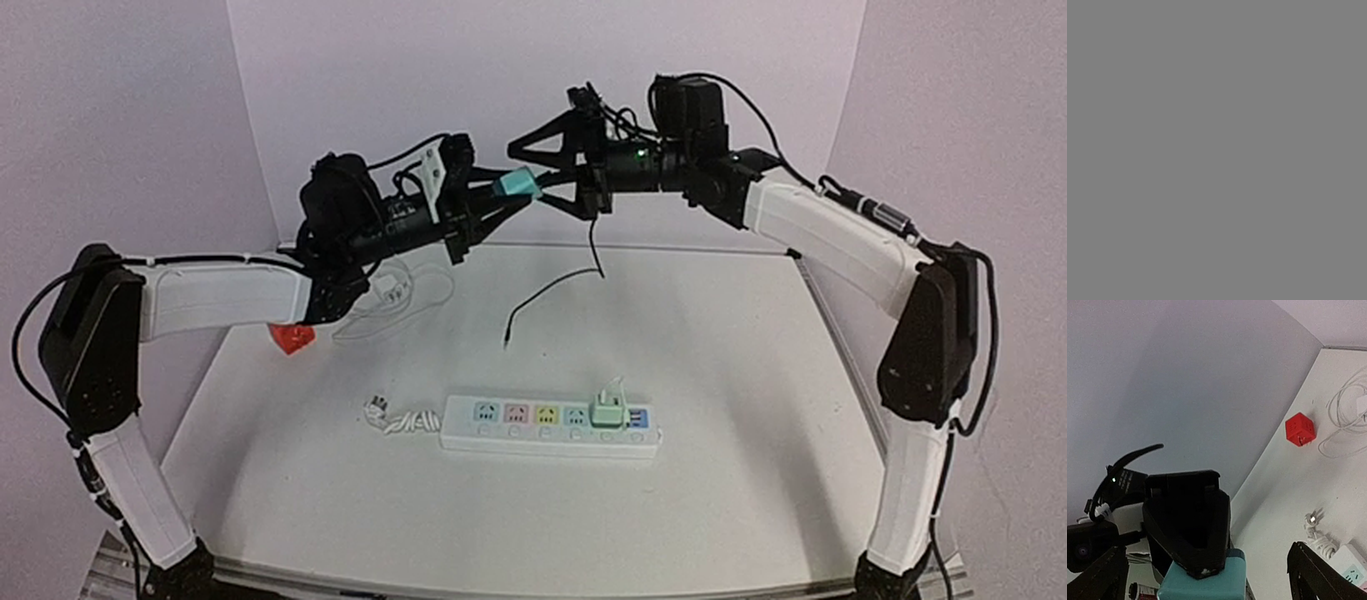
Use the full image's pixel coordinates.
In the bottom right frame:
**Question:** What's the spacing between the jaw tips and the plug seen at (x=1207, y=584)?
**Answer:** 0.5 inches

